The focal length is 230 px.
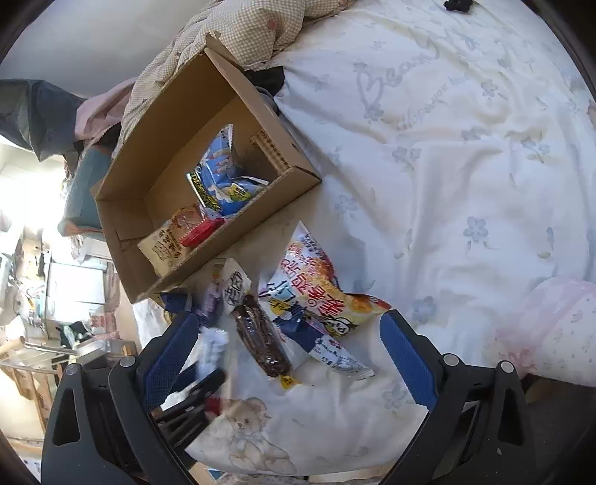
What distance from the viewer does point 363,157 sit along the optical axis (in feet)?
0.653

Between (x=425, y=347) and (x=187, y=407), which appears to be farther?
(x=187, y=407)

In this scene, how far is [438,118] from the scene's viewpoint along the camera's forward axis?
154mm

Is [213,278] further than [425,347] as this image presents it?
Yes

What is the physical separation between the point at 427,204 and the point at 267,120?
14.7cm

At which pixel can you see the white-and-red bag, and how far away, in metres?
[317, 287], 0.155 metres

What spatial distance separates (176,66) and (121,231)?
0.491 metres

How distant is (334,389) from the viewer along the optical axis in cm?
17.5

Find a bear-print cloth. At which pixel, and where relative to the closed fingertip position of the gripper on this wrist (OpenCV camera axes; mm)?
(260, 428), offset (-33, 170, 72)

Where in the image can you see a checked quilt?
[242,29]

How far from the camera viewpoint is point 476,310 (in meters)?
0.126

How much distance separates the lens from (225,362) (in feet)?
0.795

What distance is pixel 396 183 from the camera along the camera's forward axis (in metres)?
0.176

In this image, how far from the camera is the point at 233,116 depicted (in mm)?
266

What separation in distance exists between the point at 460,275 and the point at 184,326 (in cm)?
18.6

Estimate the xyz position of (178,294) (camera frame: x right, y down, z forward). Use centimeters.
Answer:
(-14.8, 6.3, 27.9)

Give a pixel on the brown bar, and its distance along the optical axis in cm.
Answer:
[260,335], 21.6 cm

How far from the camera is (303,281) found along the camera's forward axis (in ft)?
0.526

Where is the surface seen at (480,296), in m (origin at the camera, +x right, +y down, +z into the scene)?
(0.145, 0.036, 0.126)

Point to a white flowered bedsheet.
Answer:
(447, 168)

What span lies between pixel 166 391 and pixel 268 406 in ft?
0.589

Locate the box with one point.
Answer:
[238,97]

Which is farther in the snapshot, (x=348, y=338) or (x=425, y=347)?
(x=348, y=338)
